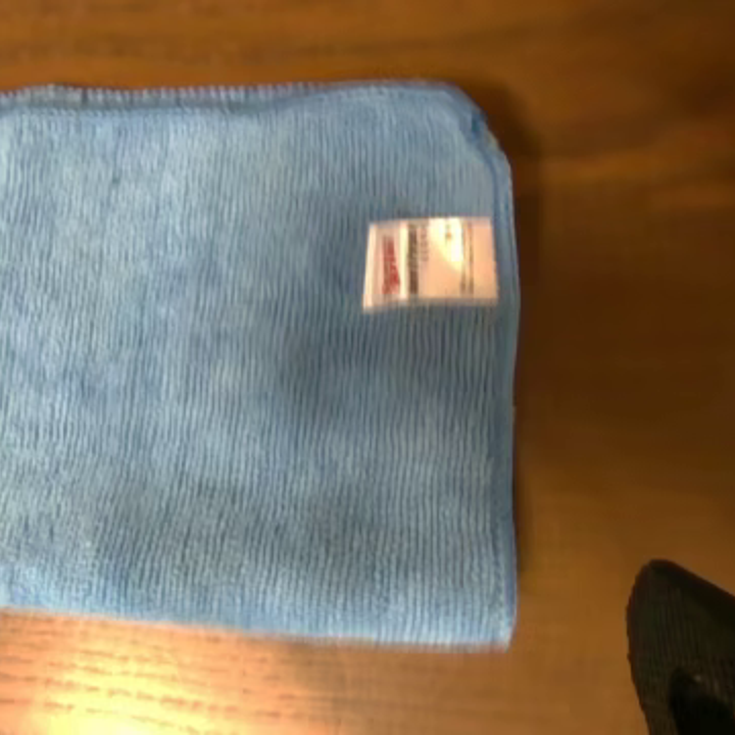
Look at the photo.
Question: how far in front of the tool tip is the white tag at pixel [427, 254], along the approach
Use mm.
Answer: 90

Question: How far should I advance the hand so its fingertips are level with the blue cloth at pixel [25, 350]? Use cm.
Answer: 9.4

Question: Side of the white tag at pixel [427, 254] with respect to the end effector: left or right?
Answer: right

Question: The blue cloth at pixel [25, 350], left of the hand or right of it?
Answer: left

